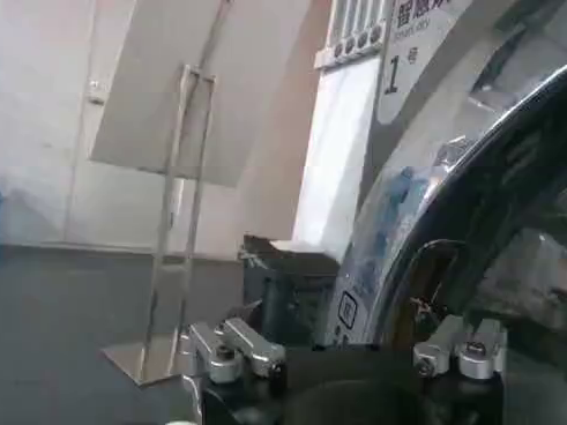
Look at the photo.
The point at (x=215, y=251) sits 3.05 m from the camera.
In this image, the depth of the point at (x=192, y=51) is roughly 1.26 m.
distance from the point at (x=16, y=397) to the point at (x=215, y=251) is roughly 2.03 m
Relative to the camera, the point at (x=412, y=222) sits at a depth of 0.22 m.
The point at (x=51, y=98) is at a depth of 2.67 m.
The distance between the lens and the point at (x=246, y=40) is 1.36 m.
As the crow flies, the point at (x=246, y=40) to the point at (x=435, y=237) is 1.32 m.
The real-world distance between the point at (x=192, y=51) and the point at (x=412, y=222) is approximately 1.23 m.
